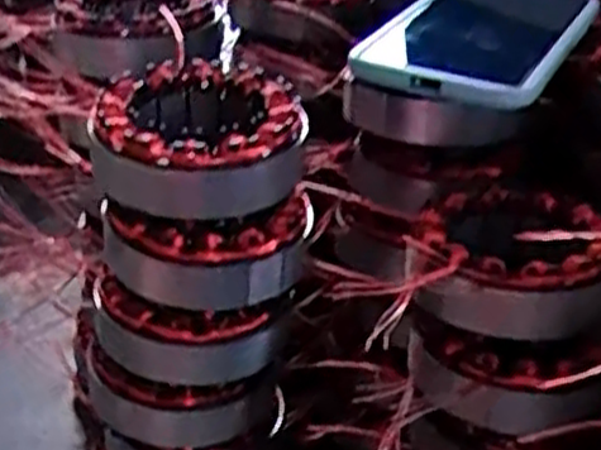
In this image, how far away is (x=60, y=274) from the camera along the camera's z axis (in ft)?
1.78

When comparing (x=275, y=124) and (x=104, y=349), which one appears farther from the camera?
(x=104, y=349)

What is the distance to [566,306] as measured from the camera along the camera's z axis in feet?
1.21

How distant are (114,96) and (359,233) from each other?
15.1cm

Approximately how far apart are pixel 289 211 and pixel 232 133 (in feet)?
0.16

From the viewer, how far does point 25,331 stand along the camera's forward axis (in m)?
0.57

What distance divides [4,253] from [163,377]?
0.508 ft

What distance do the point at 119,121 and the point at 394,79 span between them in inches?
4.68

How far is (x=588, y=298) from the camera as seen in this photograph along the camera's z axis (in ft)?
1.22

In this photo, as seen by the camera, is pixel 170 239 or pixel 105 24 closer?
pixel 170 239

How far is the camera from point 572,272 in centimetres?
36.1

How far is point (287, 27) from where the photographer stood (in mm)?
535

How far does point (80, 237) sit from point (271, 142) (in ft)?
0.69

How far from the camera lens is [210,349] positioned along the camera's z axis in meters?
0.39

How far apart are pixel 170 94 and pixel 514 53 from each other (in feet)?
0.51

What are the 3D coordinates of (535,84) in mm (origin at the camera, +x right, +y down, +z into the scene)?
(99, -59, 395)

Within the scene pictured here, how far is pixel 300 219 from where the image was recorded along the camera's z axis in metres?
0.39

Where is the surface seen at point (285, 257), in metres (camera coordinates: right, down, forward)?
(-0.006, 0.013, 0.377)

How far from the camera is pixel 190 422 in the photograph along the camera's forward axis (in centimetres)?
40.2

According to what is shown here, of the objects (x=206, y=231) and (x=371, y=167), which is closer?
(x=206, y=231)

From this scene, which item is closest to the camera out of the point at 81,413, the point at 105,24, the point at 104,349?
the point at 104,349

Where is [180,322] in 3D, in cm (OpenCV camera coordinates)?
(-4.9, 4.0, 37.9)

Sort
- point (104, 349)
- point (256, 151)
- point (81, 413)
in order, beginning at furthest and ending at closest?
1. point (81, 413)
2. point (104, 349)
3. point (256, 151)
